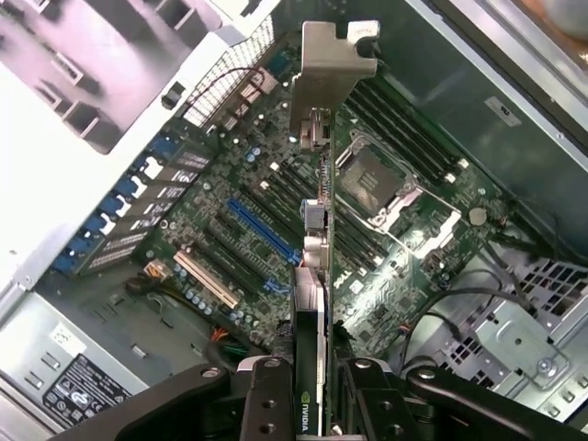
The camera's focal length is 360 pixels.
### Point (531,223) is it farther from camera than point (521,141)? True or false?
True

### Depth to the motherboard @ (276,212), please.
0.398 m

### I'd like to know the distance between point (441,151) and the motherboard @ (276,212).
0.190 m

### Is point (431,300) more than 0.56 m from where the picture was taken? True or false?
False

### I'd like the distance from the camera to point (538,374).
0.324 m

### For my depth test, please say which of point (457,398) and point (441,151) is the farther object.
Point (441,151)

